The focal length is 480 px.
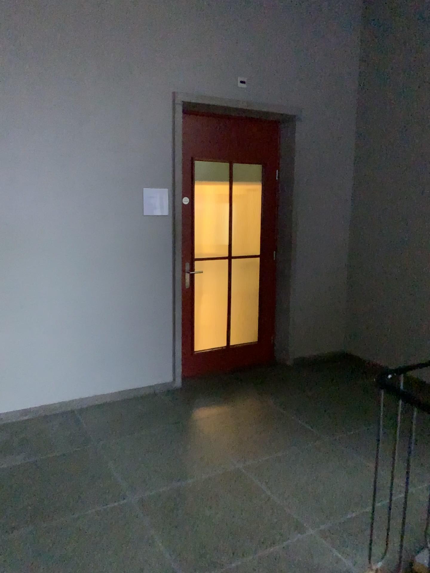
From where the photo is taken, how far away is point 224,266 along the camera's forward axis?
14.5 ft

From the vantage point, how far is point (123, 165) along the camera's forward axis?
12.0 ft

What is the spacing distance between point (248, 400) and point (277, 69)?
9.45ft

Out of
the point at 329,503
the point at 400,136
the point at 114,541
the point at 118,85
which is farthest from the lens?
the point at 400,136

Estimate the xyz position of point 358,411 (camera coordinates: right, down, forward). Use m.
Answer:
(1.11, 1.01, 3.66)

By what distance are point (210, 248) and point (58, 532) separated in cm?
263

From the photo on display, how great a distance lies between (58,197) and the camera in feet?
11.3

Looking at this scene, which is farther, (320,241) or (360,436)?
(320,241)

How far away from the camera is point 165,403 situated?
382cm

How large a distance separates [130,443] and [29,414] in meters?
0.88

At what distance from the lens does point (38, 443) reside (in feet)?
10.2

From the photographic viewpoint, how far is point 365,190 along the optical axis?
4.67 meters

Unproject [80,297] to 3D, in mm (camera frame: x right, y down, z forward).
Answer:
(-1016, 133, 3627)

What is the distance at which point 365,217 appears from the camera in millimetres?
4695

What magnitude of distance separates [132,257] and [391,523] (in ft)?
8.30

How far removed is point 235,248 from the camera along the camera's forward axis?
4.45 m

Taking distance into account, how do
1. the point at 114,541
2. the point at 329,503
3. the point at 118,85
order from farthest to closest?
the point at 118,85 → the point at 329,503 → the point at 114,541

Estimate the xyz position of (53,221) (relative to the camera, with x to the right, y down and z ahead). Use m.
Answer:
(-1.16, -0.42, 3.44)

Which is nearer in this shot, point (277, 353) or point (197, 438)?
point (197, 438)

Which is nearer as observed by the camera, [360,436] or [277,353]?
[360,436]

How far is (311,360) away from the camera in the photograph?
4844mm

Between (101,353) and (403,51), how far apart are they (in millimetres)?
3633

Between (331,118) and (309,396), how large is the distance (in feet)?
8.57
